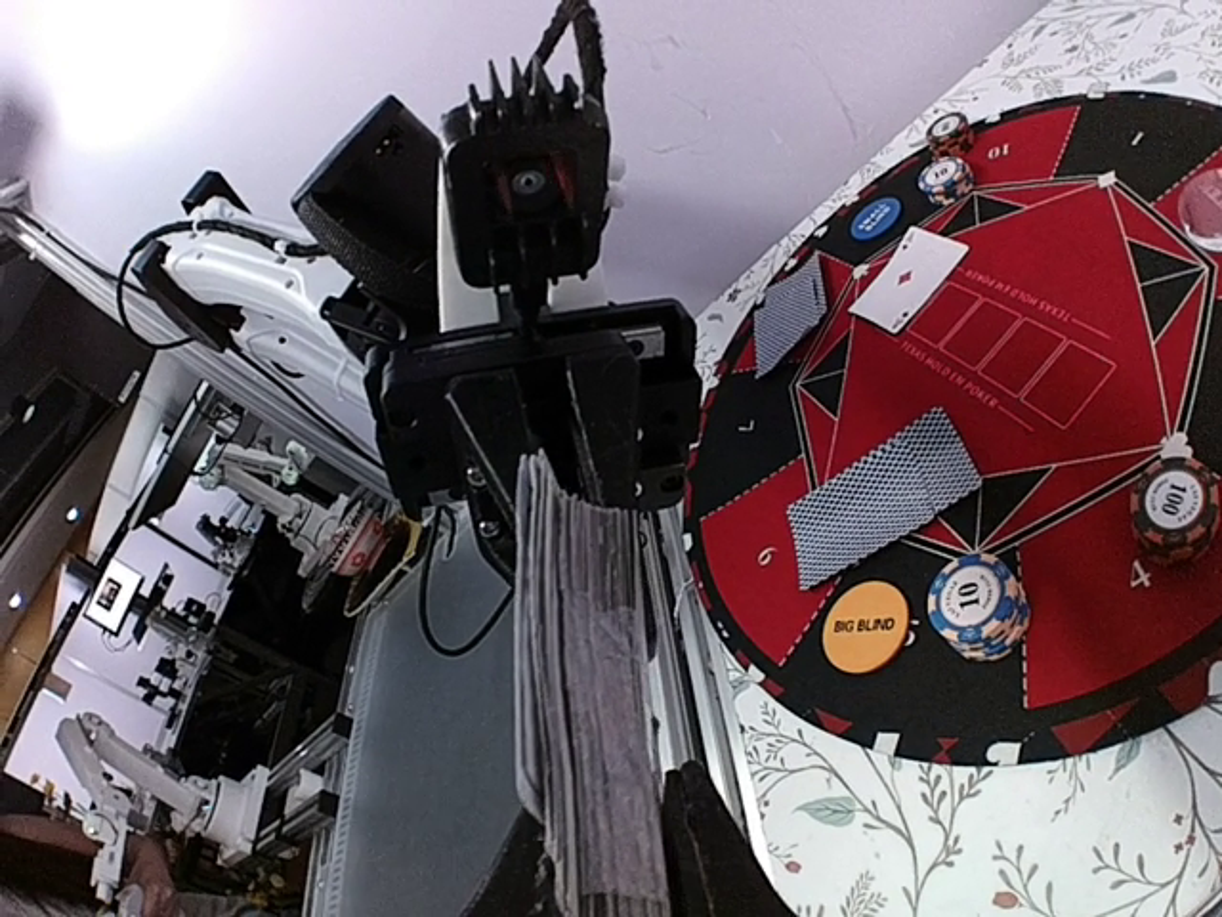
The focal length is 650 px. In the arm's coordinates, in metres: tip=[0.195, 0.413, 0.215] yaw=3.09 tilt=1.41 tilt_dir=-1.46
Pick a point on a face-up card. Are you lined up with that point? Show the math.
Face-up card: at (927, 258)
Where the gripper would land if it went straight down: (1004, 878)
Gap right in the image ≈ 0.121 m (as if seen from straight overhead; perspective puts the point's pixel left of the landing spot)
Gap up in the image ≈ 0.363 m
Image right, in the arm's axes = (cos(yaw), sin(yaw)) = (cos(3.09), sin(3.09)) = (-0.999, 0.052)
Image up, in the arm's axes = (-sin(yaw), cos(yaw)) = (-0.052, -0.999)
Move = gap right × image right + gap up × image up = 0.121 × (-0.999, 0.052) + 0.363 × (-0.052, -0.999) = (-0.140, -0.356) m
Goal = tip + move = (0.195, 0.413) + (-0.140, -0.356) = (0.055, 0.057) m
Length of the move = √((-0.140)² + (-0.356)²) = 0.383 m
Lined up (within 0.02 m)? 0.383 ≥ 0.02, so no
